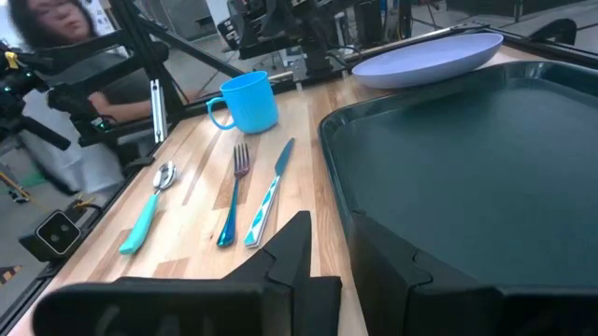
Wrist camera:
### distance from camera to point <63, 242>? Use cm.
roughly 37.8 centimetres

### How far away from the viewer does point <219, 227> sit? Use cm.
roughly 35.5 centimetres

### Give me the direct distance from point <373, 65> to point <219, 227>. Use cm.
roughly 46.1 centimetres

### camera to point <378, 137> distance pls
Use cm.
roughly 42.1 centimetres

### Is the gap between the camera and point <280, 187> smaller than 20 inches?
yep

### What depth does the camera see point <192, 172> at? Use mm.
roughly 495 millimetres

